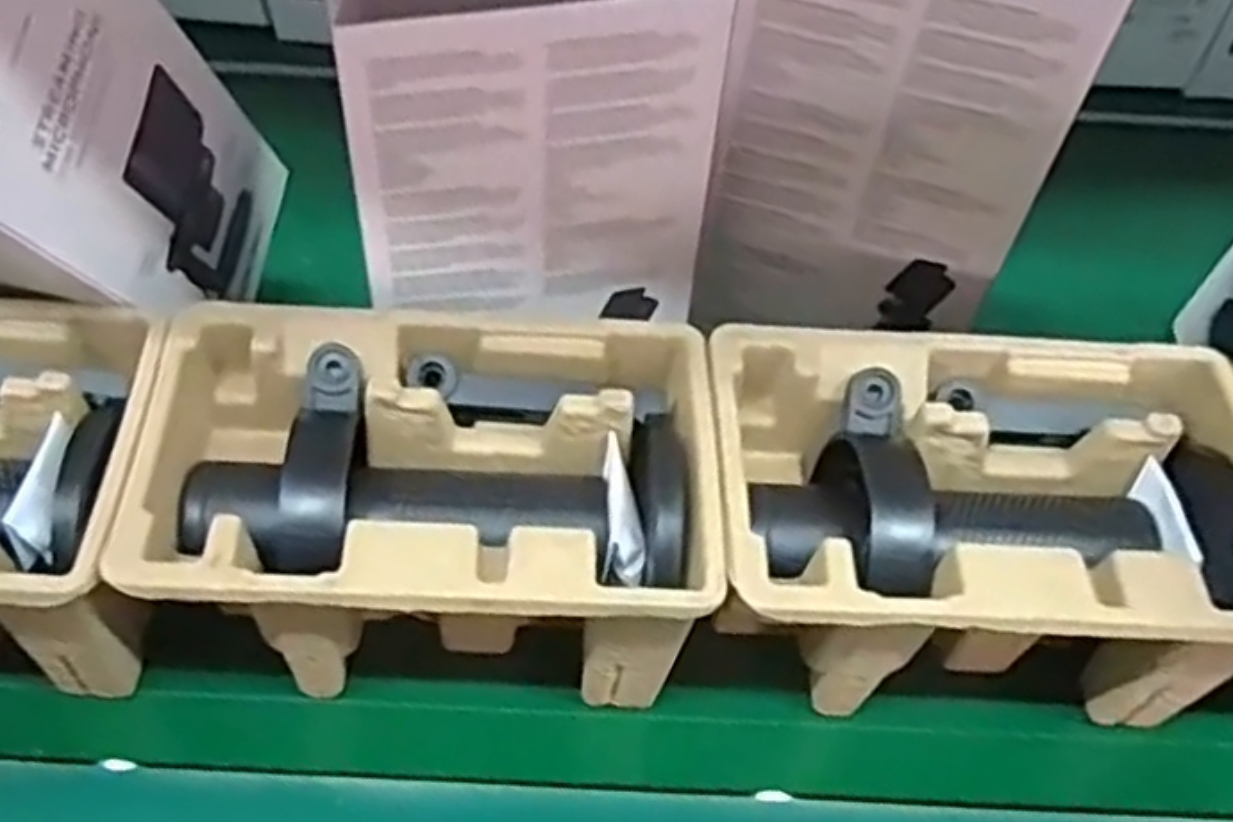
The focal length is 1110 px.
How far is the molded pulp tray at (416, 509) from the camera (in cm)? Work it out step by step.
Edges: (106, 529), (725, 556)
True size ≈ 26.8 cm
Apparent size = √((725 - 106)² + (556 - 529)²) = 620 px
Depth = focal length · true size / apparent size = 1110 · 26.8 / 620 = 48.0 cm
